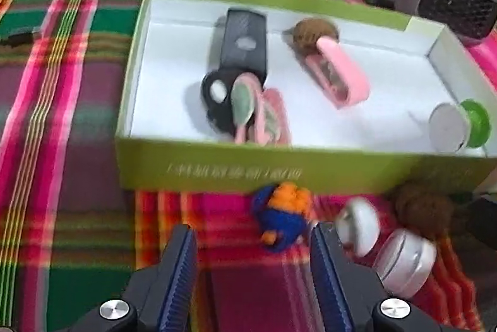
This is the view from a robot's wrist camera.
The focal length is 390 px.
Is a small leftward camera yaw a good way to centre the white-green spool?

No

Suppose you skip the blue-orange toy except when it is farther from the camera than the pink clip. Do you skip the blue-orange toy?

Yes

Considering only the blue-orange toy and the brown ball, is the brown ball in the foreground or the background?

The background

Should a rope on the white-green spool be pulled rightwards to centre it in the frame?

No

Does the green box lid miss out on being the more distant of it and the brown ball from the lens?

Yes

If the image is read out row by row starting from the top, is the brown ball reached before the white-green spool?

Yes

